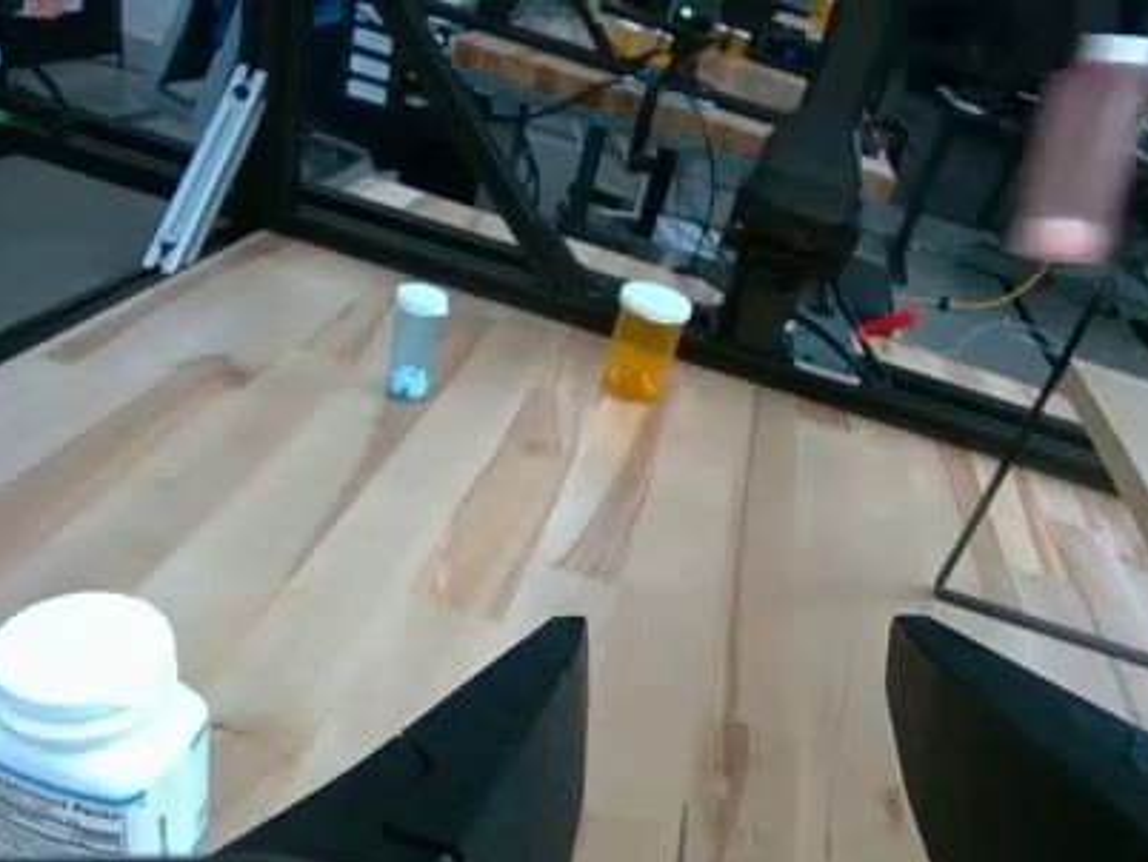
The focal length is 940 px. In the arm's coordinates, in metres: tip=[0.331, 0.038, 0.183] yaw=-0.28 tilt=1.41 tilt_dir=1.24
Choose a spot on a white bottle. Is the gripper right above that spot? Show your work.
White bottle: at (87, 726)
Going straight down, the gripper lands: below the image
Offset right in the image ≈ -0.120 m
Offset up in the image ≈ 0.078 m
Image right, in the arm's axes = (cos(yaw), sin(yaw)) = (cos(-0.28), sin(-0.28)) = (0.961, -0.276)
Image up, in the arm's axes = (-sin(yaw), cos(yaw)) = (0.276, 0.961)
Move = offset right × image right + offset up × image up = -0.120 × (0.961, -0.276) + 0.078 × (0.276, 0.961) = (-0.094, 0.108) m
New position = tip + move = (0.331, 0.038) + (-0.094, 0.108) = (0.237, 0.146) m
Length of the move = √((-0.094)² + 0.108²) = 0.143 m
Lined up (within 0.02 m)? 0.143 ≥ 0.02, so no
